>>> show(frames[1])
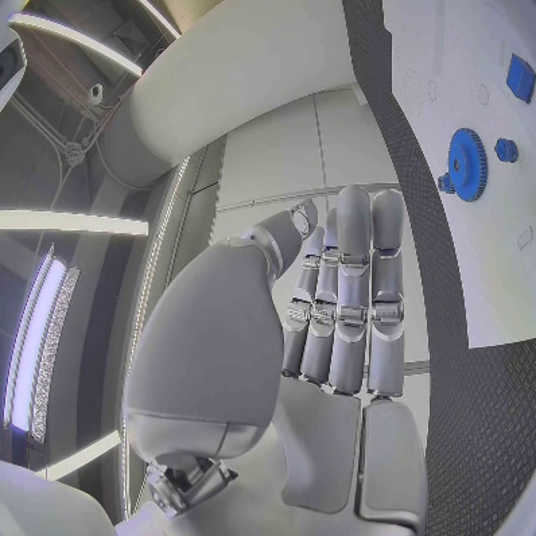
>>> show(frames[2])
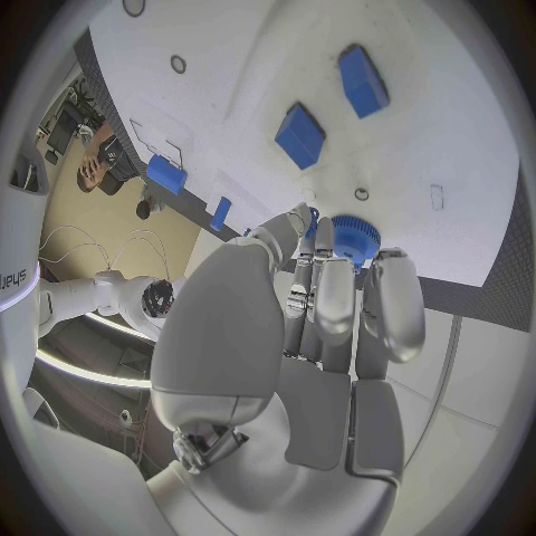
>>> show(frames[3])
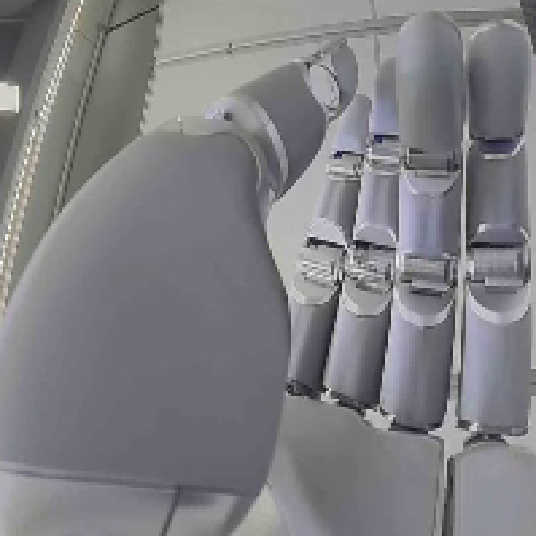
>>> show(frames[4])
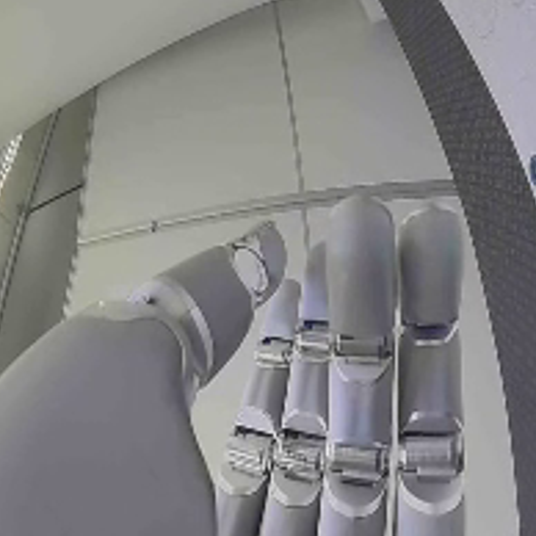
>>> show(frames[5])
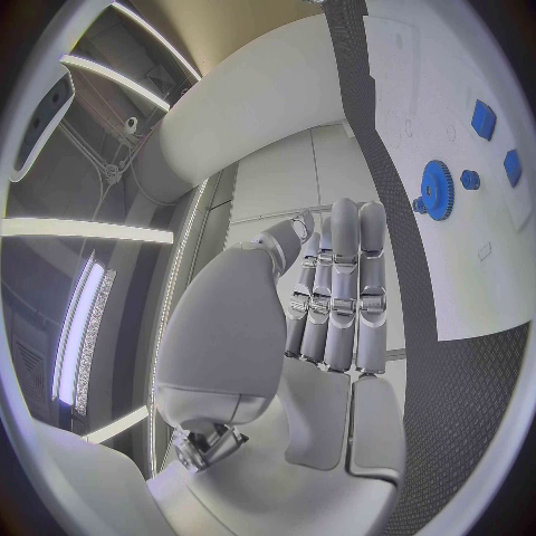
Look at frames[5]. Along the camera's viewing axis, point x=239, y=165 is 1.58m out.
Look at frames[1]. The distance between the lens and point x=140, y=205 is 1.55m.
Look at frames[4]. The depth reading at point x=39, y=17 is 0.97m.
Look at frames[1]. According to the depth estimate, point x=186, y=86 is 0.87m from the camera.
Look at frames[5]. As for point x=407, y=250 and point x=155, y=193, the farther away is point x=155, y=193.
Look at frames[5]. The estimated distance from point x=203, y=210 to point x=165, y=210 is 0.49m.
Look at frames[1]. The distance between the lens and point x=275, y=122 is 1.37m.
